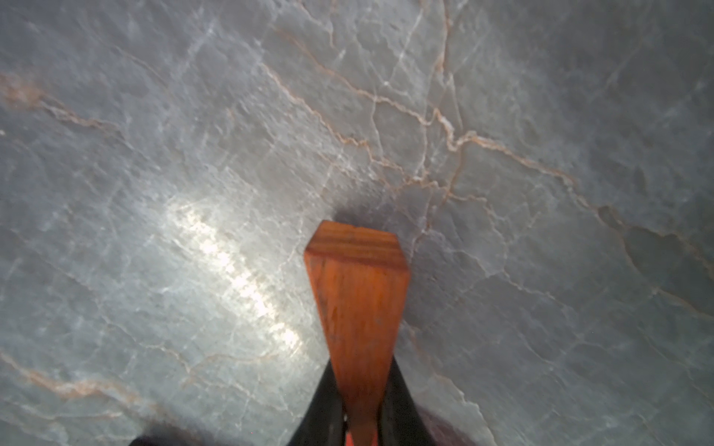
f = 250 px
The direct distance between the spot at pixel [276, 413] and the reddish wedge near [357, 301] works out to 79 millimeters.
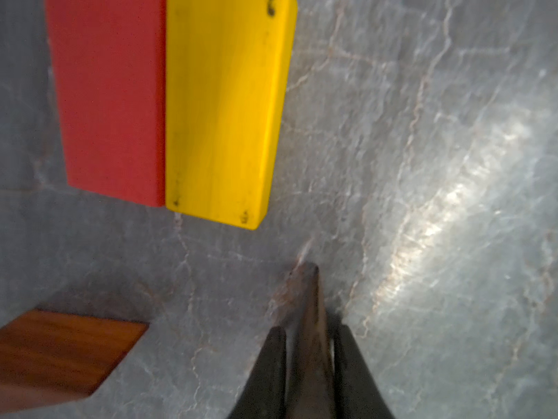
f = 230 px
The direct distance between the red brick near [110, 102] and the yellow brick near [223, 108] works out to 31 millimeters.
